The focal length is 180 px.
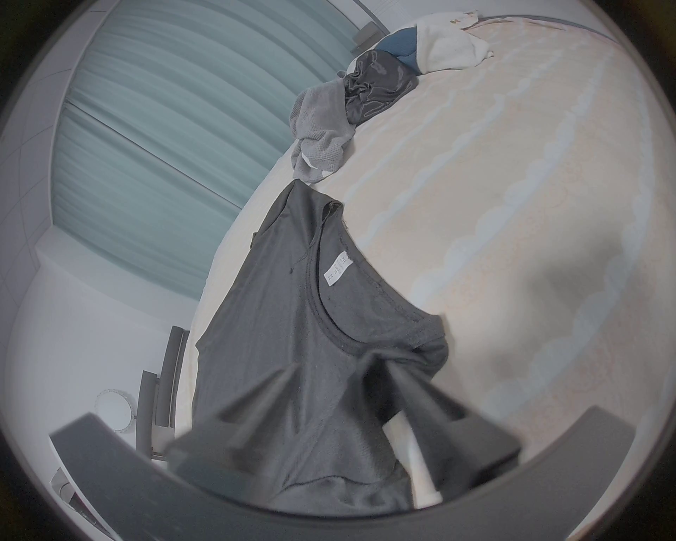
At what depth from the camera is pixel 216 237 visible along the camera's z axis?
1.524 meters

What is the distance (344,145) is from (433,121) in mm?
174

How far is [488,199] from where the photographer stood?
9.7cm

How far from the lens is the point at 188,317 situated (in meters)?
1.924

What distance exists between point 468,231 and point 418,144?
0.431 ft

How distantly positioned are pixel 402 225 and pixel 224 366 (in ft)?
1.161

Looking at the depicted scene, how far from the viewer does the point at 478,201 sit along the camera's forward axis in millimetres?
102

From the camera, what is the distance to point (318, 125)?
26.0cm

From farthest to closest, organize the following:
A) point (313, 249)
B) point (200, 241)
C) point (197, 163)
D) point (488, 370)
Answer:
point (200, 241) > point (197, 163) > point (313, 249) > point (488, 370)

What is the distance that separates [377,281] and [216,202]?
65.12 inches

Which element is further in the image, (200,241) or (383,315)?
(200,241)

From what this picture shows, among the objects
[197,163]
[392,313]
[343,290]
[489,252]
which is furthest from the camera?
[197,163]

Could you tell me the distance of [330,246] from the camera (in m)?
0.194

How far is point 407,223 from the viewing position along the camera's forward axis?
0.457ft

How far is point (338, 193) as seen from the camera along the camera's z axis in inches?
9.40

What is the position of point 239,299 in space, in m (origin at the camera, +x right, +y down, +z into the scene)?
(-0.190, 0.056, 0.325)

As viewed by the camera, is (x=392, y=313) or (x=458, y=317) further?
(x=392, y=313)

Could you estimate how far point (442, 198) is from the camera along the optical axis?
0.406 ft

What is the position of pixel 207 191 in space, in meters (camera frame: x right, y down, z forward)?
(-1.041, -0.636, 1.202)

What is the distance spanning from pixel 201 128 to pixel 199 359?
143.1cm

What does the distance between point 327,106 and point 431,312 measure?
38.1cm

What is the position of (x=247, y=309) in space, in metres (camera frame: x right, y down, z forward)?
(-0.150, 0.064, 0.282)

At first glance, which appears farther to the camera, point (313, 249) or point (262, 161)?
point (262, 161)
